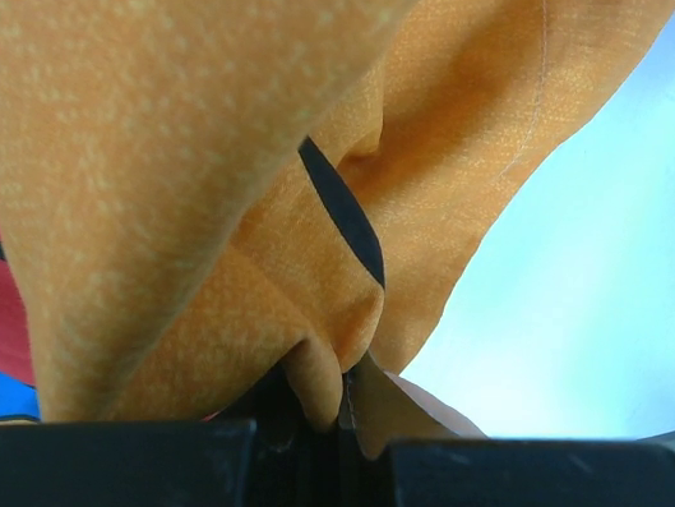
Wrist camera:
Could you estimate how far point (63, 326) is from the camera? Measure in cm. Round it.
Answer: Maybe 7 centimeters.
does point (324, 225) sit further than 4.5 centimeters away from the lens
Answer: Yes.
I want to know how far point (517, 82) is from the camera. Measure in cm. Round it.
Answer: It's 14 centimeters away.
Is point (564, 9) farther from the camera than point (212, 295)?
Answer: Yes.
which one is more distant point (175, 409) or point (625, 231)
Answer: Point (625, 231).
Could you work out the distance between point (564, 9) and point (324, 225)? Measure in cm. Round it.
Answer: Around 9 centimeters, point to point.
Find the real distance, not the image one, between point (63, 326) and point (625, 231). Measure in cm. Round it.
Answer: 22 centimeters
